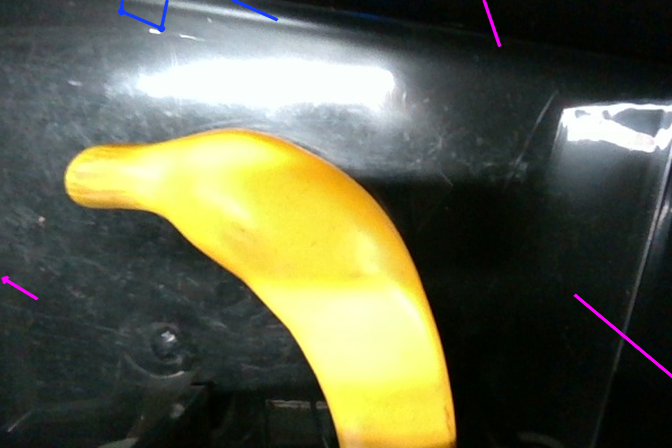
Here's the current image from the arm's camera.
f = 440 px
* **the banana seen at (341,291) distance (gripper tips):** 8 cm
